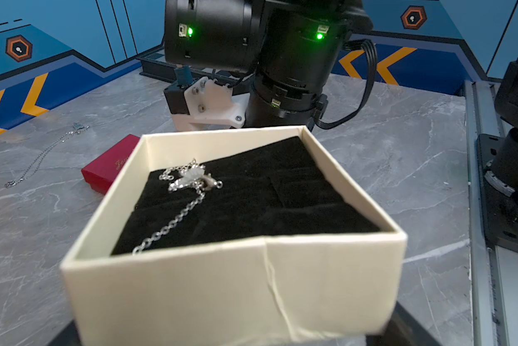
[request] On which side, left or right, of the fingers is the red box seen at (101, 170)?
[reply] Left
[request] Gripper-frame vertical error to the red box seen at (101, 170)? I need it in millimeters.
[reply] 107 millimeters down
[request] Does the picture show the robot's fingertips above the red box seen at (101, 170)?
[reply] No
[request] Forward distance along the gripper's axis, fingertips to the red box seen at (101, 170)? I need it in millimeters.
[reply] 239 millimeters
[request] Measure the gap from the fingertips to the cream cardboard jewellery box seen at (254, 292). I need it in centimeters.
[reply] 3.6 centimeters
